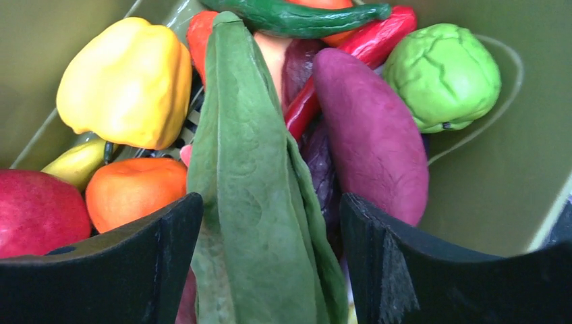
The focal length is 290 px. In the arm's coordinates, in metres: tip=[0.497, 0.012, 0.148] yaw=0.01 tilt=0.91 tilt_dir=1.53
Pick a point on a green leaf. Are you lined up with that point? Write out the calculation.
Green leaf: pixel (267, 269)
Going straight down, the gripper lands at: (270, 198)
Error right in the image ≈ -0.002 m
Error up in the image ≈ -0.027 m
Image right, in the arm's axes = (cos(yaw), sin(yaw)) = (cos(0.01), sin(0.01)) = (1.000, 0.010)
Image up, in the arm's axes = (-sin(yaw), cos(yaw)) = (-0.010, 1.000)
Move = error right × image right + error up × image up = -0.002 × (1.000, 0.010) + (-0.027) × (-0.010, 1.000) = (-0.002, -0.027) m
Goal = tip + move = (0.497, 0.012) + (-0.002, -0.027) = (0.495, -0.015) m
Distance to move = √((-0.002)² + (-0.027)²) = 0.027 m
Lined up (within 0.02 m)? 0.027 ≥ 0.02, so no
